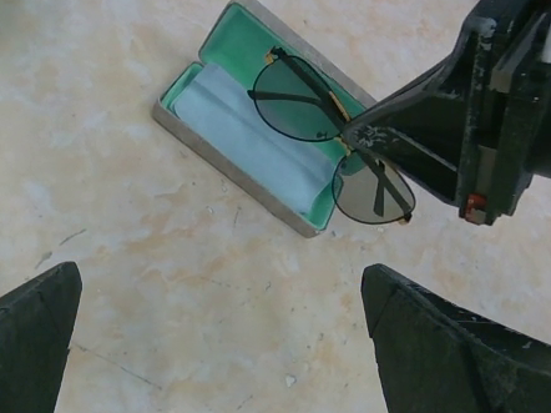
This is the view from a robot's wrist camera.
left or right to line up w/ the case at pixel <246, 29>?
(1) left
(2) right
2
After a 0.16 meters push forward along its pointing axis, is the end effector still shy of the case at pixel <246, 29>?
(1) Yes
(2) No
1
